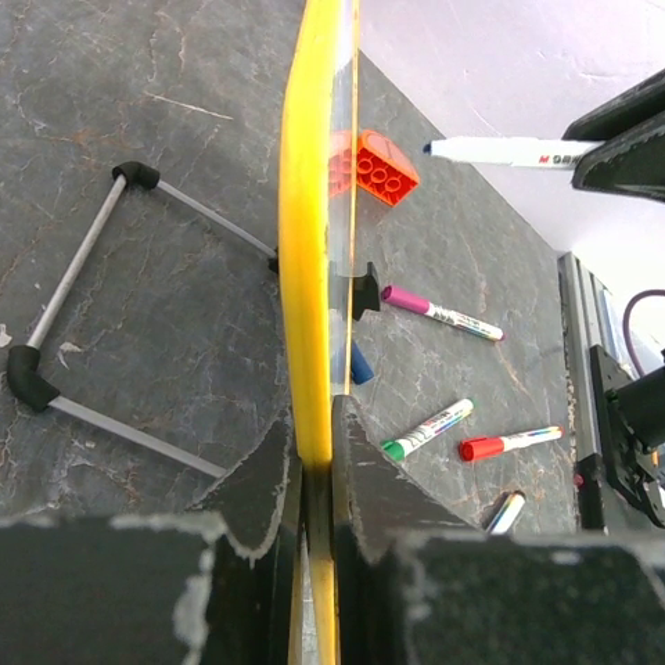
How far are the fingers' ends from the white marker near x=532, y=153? About 4.7 inches.
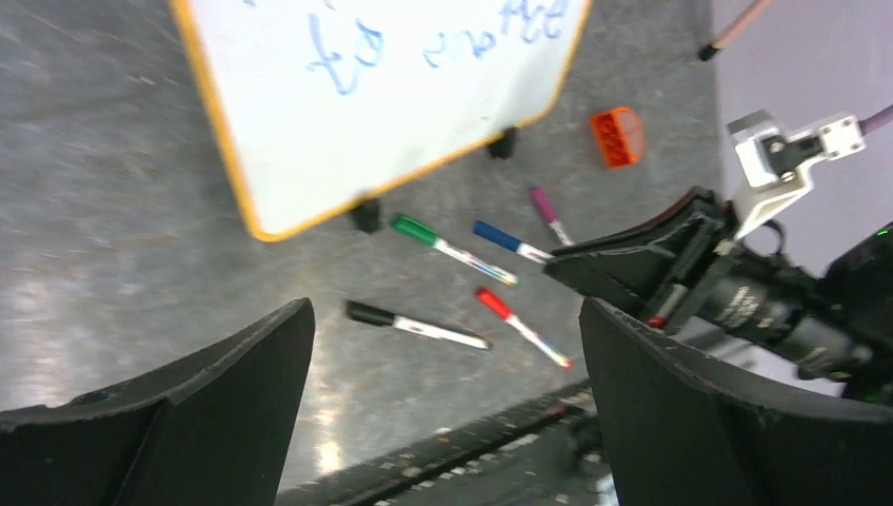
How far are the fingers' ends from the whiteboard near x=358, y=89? About 6.9 inches.
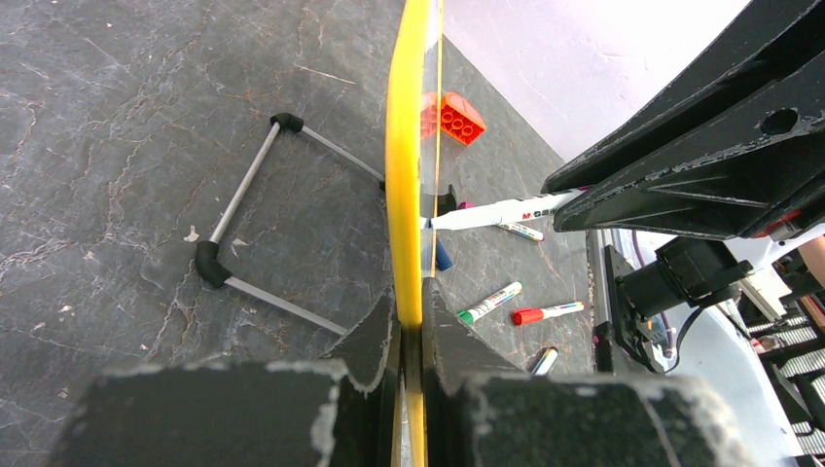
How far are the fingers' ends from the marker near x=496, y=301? About 9.1 inches.
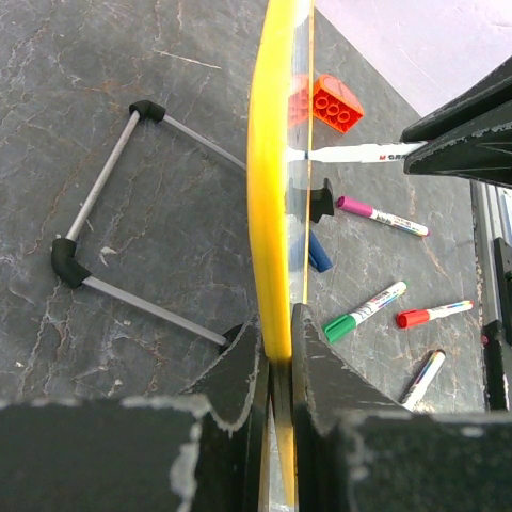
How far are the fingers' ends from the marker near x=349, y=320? About 7.6 inches.
